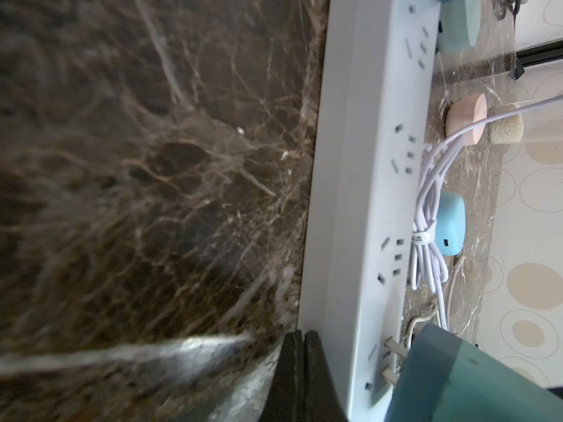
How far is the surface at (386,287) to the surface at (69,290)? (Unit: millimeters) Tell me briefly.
Close to 97 mm.
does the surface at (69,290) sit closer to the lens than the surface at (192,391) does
Yes
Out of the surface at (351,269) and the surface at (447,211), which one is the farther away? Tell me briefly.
That's the surface at (447,211).
